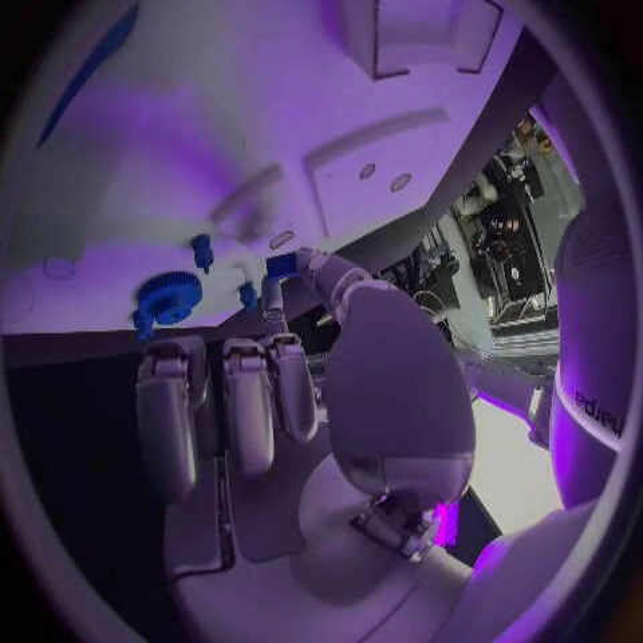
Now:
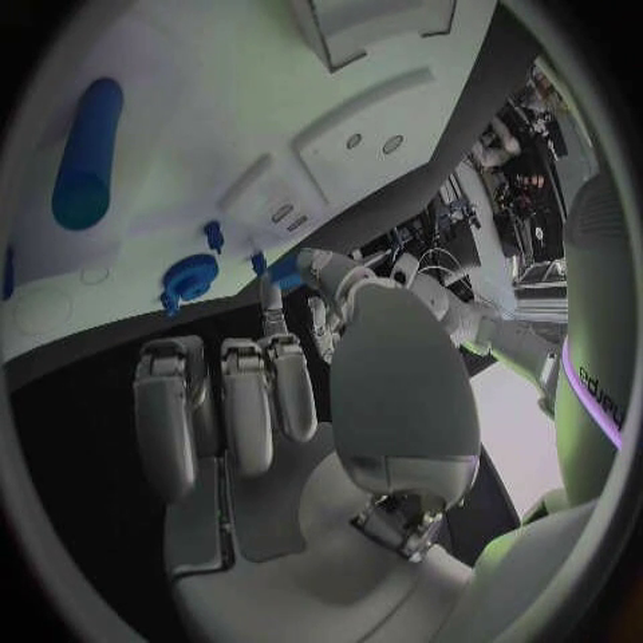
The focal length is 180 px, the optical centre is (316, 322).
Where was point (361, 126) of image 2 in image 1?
[377, 156]
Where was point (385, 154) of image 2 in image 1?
[391, 192]
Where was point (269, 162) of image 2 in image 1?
[278, 176]
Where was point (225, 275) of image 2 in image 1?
[209, 301]
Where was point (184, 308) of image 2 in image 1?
[158, 333]
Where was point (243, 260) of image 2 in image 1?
[230, 288]
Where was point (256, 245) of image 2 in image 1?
[247, 272]
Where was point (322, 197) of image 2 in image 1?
[323, 228]
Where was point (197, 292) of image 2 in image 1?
[175, 317]
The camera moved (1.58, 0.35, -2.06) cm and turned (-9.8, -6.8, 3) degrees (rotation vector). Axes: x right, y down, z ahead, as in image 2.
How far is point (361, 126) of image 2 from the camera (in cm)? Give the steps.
In image 1: (377, 156)
Lens distortion: too large to triangulate
Depth ≈ 9.8 cm
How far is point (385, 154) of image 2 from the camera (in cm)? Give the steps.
In image 1: (391, 192)
Lens distortion: too large to triangulate
Depth ≈ 14.2 cm
